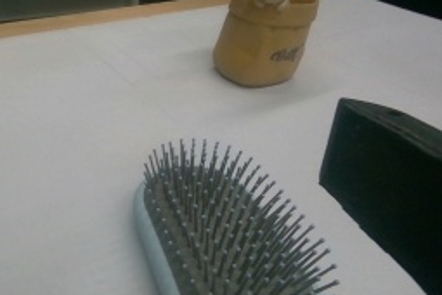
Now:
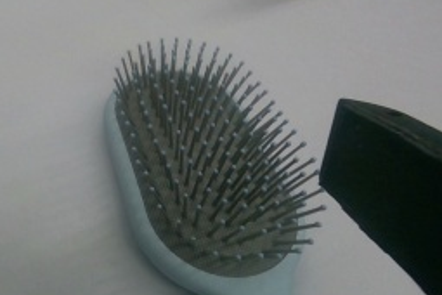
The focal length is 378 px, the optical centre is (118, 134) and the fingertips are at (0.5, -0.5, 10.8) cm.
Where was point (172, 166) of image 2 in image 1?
[199, 247]
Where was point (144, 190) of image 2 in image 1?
[175, 269]
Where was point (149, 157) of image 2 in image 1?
[177, 240]
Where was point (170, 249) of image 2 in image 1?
out of view
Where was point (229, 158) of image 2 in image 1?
[249, 239]
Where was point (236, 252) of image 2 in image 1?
out of view
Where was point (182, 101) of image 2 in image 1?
[204, 191]
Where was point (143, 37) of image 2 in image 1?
[163, 138]
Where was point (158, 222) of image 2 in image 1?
out of view
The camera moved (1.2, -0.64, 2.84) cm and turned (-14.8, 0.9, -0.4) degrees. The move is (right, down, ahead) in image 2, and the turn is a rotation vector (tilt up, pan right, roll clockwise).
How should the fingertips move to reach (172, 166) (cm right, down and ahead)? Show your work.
Match in image 1: (199, 247)
Lens distortion: small
Corrected for the turn = (199, 247) rotated by (14.8, -0.9, 0.4) degrees = (189, 146)
Shift in y = 146 - 166 = -20 px
Pixels from centre = 146 - 134 = 12 px
Depth = (focal length * move down - pixels from centre * move ahead) / shift = (378 * (-0.64) - 12 * 2.84) / (-20) = (-241.92 - 34.08) / (-20) = -276 / (-20) = 13.8 cm
Right of the camera = (x - centre x) * depth / focal length = (172 - 118) * 13.8 / 378 = 2.0 cm
Down from the camera = (y - centre y) * depth / focal length = (166 - 134) * 13.8 / 378 = 1.2 cm
Offset = (right, down, depth) - fingertips = (2.0, 1.2, 13.8) - (0.5, -0.5, 10.8) = (1.5, 1.7, 3.0) cm
If I closed now, would that point be between the fingertips? no
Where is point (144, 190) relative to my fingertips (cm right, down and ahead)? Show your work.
Match in image 1: (175, 269)
Lens distortion: small
Corrected for the turn = (175, 269) rotated by (14.8, -0.9, 0.4) degrees = (165, 166)
Shift in y = 166 - 190 = -24 px
Pixels from centre = 166 - 134 = 32 px
Depth = (focal length * move down - pixels from centre * move ahead) / shift = (378 * (-0.64) - 32 * 2.84) / (-24) = (-241.92 - 90.88) / (-24) = -332.8 / (-24) = 13.9 cm
Right of the camera = (x - centre x) * depth / focal length = (144 - 118) * 13.9 / 378 = 1.0 cm
Down from the camera = (y - centre y) * depth / focal length = (190 - 134) * 13.9 / 378 = 2.1 cm
Offset = (right, down, depth) - fingertips = (1.0, 2.1, 13.9) - (0.5, -0.5, 10.8) = (0.5, 2.6, 3.1) cm
If I closed now, would that point be between the fingertips? no
